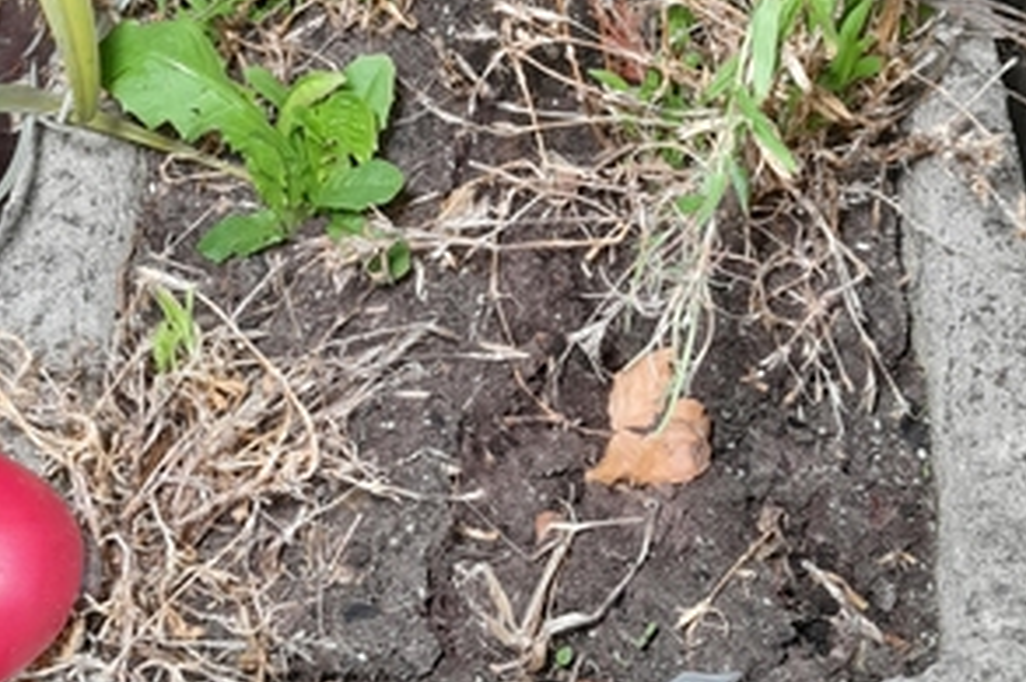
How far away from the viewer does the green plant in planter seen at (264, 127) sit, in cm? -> 112.4
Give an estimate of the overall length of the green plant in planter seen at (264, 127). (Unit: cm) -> 14.1
